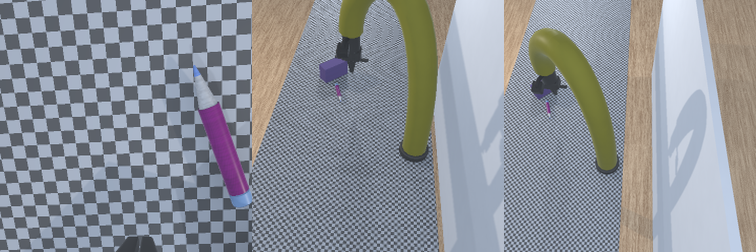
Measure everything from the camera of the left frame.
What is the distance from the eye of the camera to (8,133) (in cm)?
23.7

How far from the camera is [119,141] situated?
228 mm

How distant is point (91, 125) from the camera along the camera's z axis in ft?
0.75

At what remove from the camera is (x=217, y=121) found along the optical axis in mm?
204

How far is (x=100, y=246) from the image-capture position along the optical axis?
0.25 meters

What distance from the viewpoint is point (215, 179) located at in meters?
0.23

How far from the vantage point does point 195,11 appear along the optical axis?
20.6 cm

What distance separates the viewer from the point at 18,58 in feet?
0.74

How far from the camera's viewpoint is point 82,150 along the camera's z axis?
23.3 centimetres
